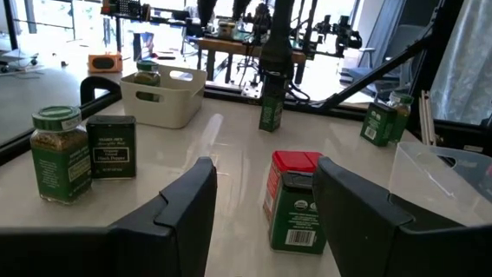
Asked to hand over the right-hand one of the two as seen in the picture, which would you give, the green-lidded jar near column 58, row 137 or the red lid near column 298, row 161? the red lid
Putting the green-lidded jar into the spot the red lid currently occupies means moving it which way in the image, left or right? right
